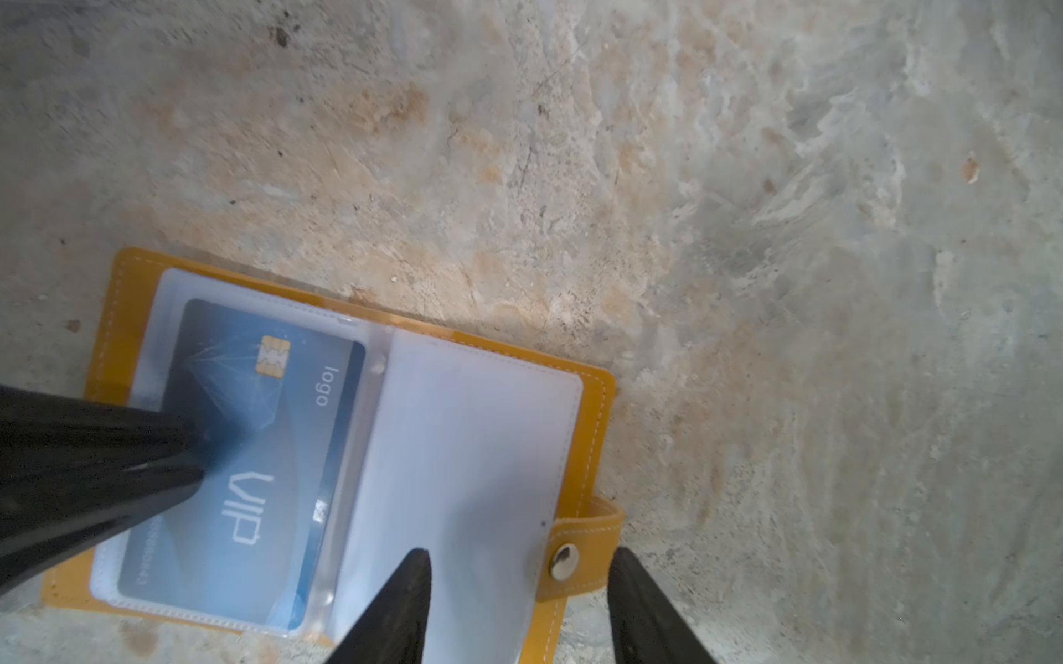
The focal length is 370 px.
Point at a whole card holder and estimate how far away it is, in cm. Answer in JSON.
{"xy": [467, 439], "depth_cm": 12.3}
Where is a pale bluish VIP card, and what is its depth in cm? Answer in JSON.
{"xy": [263, 377], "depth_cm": 11.4}
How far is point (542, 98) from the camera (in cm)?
13.2
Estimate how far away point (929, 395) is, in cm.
14.9
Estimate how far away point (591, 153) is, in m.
0.13
